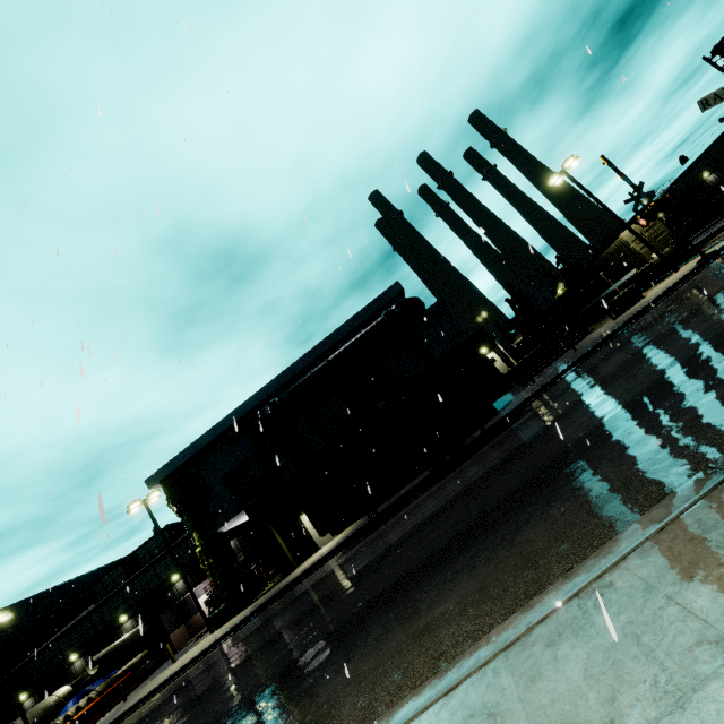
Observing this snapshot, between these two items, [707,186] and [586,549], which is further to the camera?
[707,186]

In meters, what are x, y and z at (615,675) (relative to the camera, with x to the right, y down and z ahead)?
(1.56, 1.93, 2.23)

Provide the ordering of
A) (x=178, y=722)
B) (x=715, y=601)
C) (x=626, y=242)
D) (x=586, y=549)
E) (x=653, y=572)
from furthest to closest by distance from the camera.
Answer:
1. (x=626, y=242)
2. (x=178, y=722)
3. (x=586, y=549)
4. (x=653, y=572)
5. (x=715, y=601)

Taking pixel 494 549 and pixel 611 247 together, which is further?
pixel 611 247

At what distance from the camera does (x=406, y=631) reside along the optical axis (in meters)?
5.37

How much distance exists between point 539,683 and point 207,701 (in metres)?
11.4

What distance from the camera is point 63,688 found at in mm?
31234

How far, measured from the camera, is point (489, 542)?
6188 millimetres

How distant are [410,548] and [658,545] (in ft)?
24.3

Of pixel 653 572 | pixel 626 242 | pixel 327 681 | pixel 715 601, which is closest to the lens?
pixel 715 601

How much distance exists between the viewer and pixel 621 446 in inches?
233

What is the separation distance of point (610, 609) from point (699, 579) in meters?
0.64

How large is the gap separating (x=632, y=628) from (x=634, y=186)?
2376cm

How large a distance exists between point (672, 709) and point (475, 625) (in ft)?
9.11

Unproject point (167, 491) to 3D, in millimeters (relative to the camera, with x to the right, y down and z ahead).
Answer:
(-13348, 8912, 24906)

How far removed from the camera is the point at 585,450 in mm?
6891

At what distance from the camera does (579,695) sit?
7.48 ft

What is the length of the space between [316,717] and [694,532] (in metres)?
5.25

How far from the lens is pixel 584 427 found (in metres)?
8.28

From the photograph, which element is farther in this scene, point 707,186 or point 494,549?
point 707,186

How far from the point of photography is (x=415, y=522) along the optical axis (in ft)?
38.9

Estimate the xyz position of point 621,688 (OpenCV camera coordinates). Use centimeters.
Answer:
(153, 193, 214)

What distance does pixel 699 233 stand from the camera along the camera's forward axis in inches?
1967
